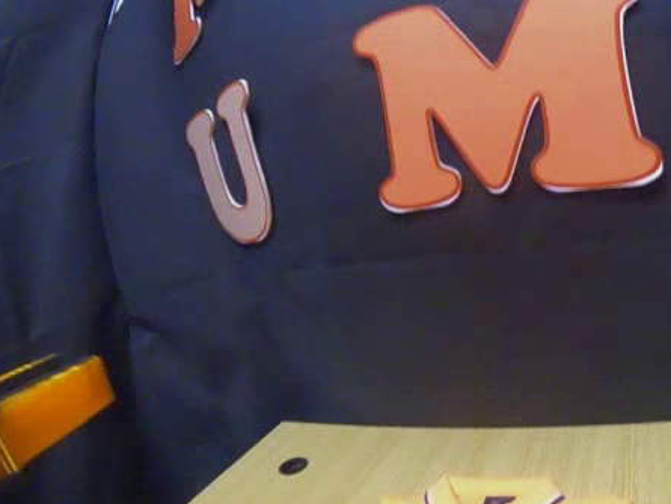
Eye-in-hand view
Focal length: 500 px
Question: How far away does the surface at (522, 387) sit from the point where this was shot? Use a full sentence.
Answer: The surface at (522, 387) sits 63.3 centimeters from the camera.

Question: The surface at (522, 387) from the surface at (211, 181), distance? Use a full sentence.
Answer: Going straight from the surface at (522, 387) to the surface at (211, 181) covers 64.0 centimeters.

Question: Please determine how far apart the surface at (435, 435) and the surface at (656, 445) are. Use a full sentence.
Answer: In the real scene, the surface at (435, 435) and the surface at (656, 445) are separated by 35.6 centimeters, point to point.

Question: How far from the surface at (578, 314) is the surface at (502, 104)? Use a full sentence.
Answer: A straight line from the surface at (502, 104) to the surface at (578, 314) would be 31.8 centimeters long.

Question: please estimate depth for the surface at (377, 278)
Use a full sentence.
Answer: The range from the camera to the surface at (377, 278) is 70.0 centimeters.

